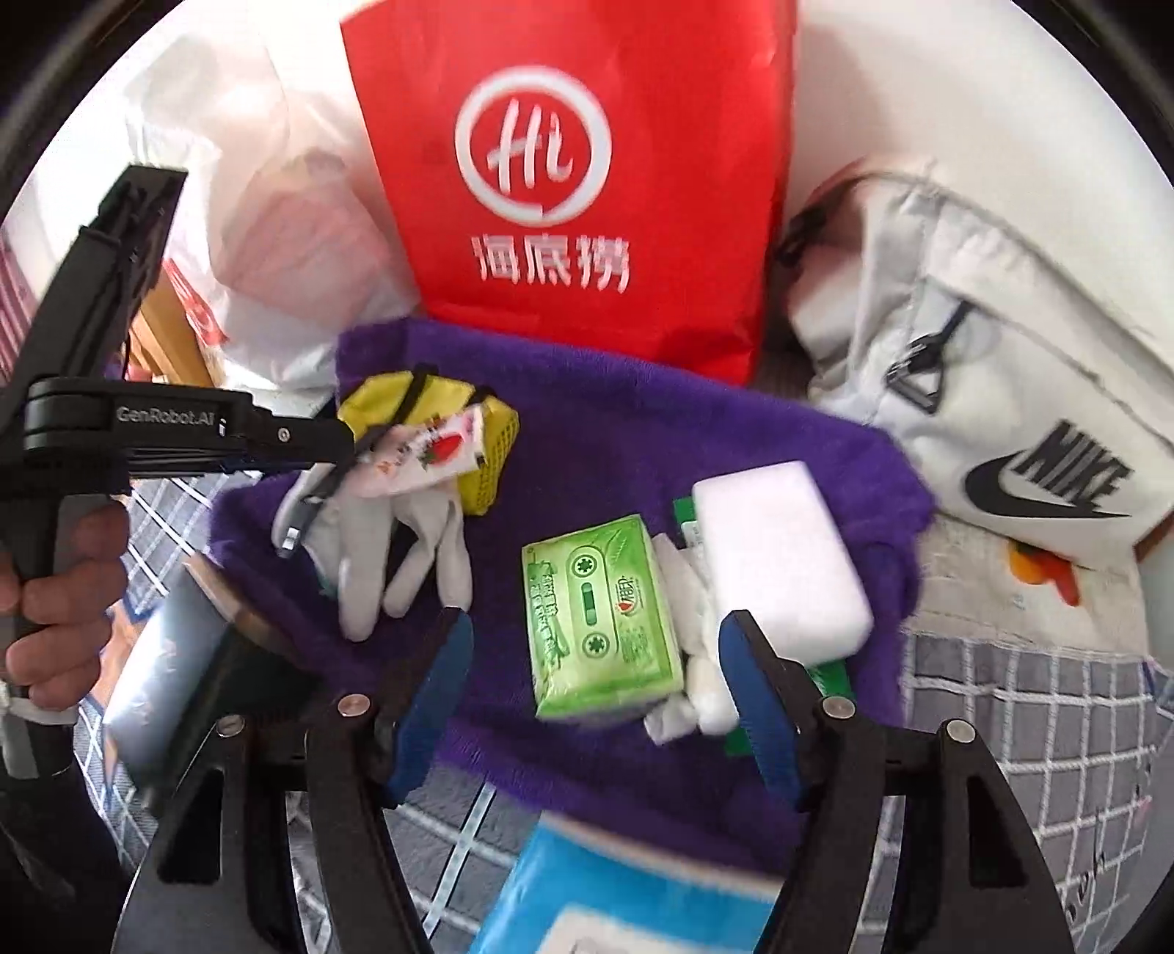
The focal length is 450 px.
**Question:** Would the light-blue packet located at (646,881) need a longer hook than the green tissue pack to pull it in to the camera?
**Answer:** no

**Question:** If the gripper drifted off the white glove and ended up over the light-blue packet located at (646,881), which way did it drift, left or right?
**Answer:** right

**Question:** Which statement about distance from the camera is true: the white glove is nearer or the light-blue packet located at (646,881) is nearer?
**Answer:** the light-blue packet is nearer

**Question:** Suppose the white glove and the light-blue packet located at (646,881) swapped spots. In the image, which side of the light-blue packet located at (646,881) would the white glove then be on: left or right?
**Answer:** right

